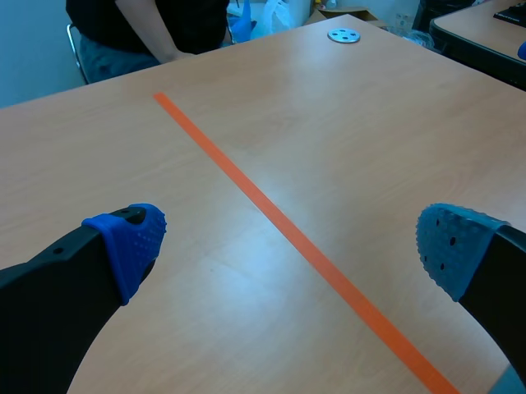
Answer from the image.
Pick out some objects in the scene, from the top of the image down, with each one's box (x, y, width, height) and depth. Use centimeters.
1. white plastic bag: [262, 0, 31, 34]; 195.4 cm
2. cardboard box: [305, 7, 82, 21]; 220.2 cm
3. round metal disc: [328, 28, 32, 16]; 75.9 cm
4. orange tape strip: [154, 93, 305, 301]; 31.8 cm

